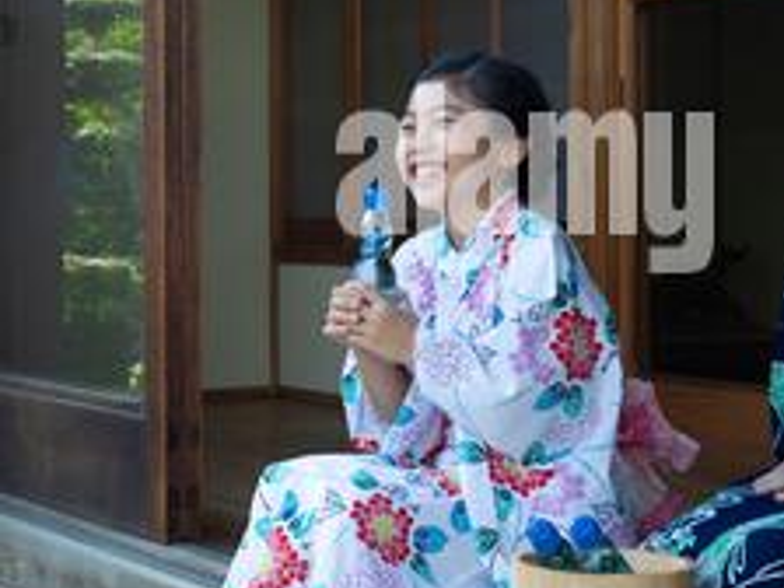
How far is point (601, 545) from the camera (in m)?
2.807
